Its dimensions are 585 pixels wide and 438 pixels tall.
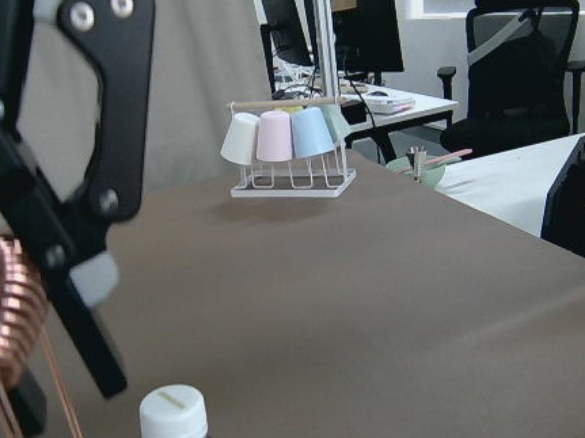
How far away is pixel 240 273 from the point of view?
0.917 metres

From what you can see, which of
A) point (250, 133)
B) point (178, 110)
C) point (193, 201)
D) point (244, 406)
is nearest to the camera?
point (244, 406)

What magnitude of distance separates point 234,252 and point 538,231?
562mm

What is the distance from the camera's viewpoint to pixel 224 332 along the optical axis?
76.2 centimetres

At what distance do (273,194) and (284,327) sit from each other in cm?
51.1

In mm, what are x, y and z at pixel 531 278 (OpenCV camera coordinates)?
(292, 74, 794)

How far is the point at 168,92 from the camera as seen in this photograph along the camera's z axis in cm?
189.9

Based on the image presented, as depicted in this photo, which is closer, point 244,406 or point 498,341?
point 244,406

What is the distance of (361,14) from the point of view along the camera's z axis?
2.201 m

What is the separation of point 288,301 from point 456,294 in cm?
20.9

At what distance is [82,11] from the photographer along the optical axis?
0.488ft

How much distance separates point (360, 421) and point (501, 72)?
9.676 feet

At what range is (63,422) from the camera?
627 mm

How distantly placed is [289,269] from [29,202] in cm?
76.7

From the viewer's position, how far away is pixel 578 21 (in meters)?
3.193

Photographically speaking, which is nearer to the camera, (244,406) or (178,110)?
(244,406)

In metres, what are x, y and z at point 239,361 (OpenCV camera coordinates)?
(-0.059, 0.159, 0.697)

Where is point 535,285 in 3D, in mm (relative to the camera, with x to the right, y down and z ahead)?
(291, 80, 778)

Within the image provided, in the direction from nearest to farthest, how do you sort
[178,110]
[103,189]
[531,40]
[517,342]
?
[103,189] → [517,342] → [178,110] → [531,40]

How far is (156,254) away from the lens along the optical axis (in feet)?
3.373

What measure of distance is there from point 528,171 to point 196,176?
991 mm

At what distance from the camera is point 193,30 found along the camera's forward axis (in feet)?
6.151

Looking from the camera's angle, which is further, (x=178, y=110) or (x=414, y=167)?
(x=178, y=110)
